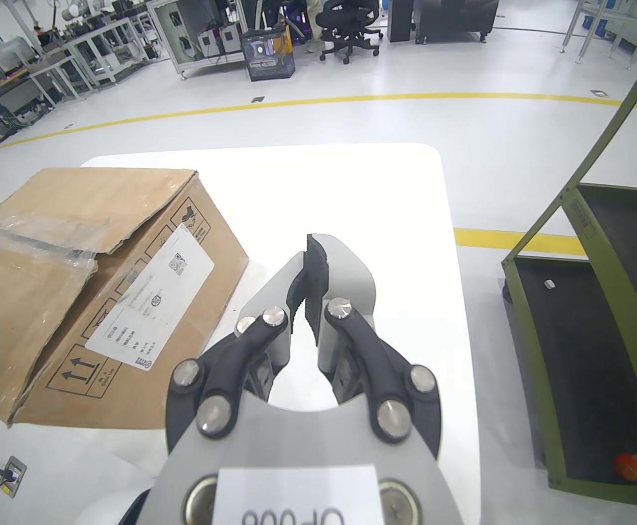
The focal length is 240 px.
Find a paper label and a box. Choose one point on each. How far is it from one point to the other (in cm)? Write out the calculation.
Paper label: pixel (136, 330), depth ≈ 20.5 cm
Box: pixel (102, 252), depth ≈ 17.9 cm
Difference across the image ≈ 7.0 cm
Depth difference = 20.5 - 17.9 = 2.6 cm
Total distance = sqrt(difference across the image^2 + depth difference^2) = sqrt(7.0^2 + 2.6^2) = 7.5 cm
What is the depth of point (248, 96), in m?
2.255
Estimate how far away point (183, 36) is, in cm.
263.7
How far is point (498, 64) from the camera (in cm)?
201.7
